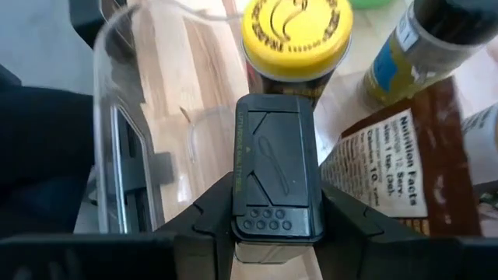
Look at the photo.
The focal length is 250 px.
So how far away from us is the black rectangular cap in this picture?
roughly 3.2 inches
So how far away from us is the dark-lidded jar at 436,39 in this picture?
roughly 5.2 inches
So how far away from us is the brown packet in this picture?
roughly 3.6 inches
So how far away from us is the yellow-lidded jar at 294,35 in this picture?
roughly 4.0 inches
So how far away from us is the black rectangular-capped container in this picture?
roughly 3.3 inches
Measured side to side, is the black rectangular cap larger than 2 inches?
no
